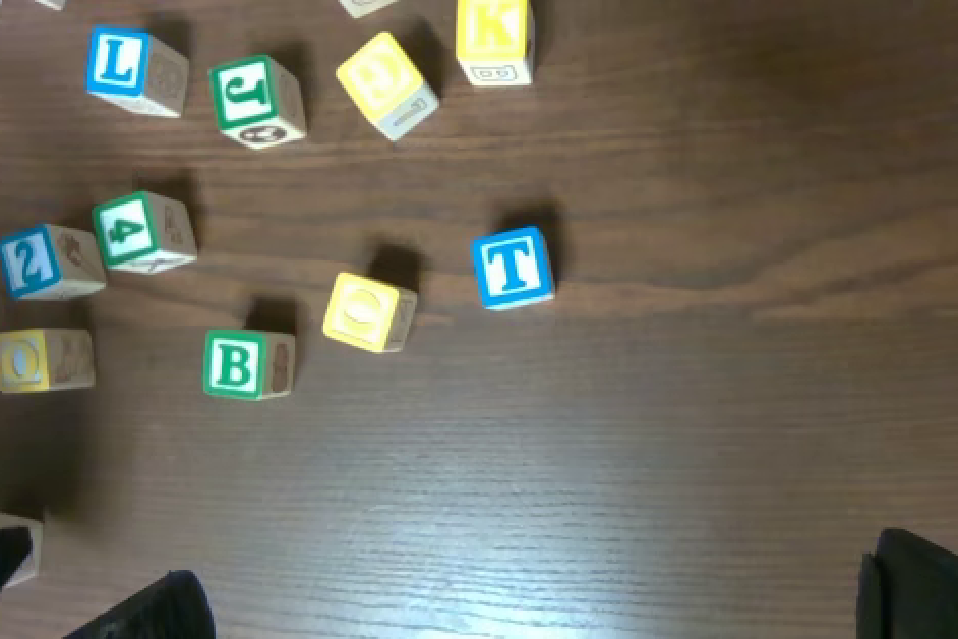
Prompt: How much should the hand move up or down, in its own frame, to line up with the yellow block at (381, 78)? (in millimetres) Reply in plain English.
Response: Viewed through the wrist-mounted camera, the yellow block at (381, 78) is displaced vertically from the gripper's boresight by 65 millimetres up.

Prompt: how far left-right is the yellow-faced cube at (371, 306) relative to the hand
(in millimetres) Reply in plain English.
Response: Measured sideways from the fingers, the position of the yellow-faced cube at (371, 306) is 66 millimetres left.

Prompt: you're the gripper. is the yellow cube at (41, 355) less than 100 millimetres from your fingertips?
Response: No.

Prompt: How far left or right of the fingertips is the yellow block at (381, 78)? (in millimetres) Reply in plain English.
Response: The side-to-side move that centers the gripper on the yellow block at (381, 78) is 61 millimetres left.

Prompt: Along the tool's pointing axis, how far past the tip is the yellow-faced cube at (371, 306)? (in millimetres) Reply in plain English.
Response: Along where the gripper points, the separation between its tips and the yellow-faced cube at (371, 306) is 206 millimetres.

